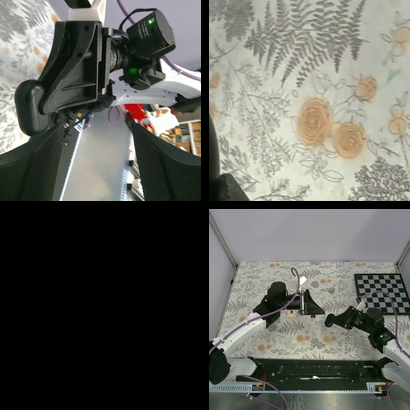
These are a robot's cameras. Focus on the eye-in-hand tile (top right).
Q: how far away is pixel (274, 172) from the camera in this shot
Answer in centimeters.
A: Somewhere near 41.3 cm.
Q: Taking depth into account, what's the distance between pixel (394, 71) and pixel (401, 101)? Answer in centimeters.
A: Just about 2.1 cm.
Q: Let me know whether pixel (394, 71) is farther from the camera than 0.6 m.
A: No.
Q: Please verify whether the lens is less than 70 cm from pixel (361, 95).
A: Yes.
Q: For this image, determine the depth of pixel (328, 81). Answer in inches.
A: Close to 14.8 in.
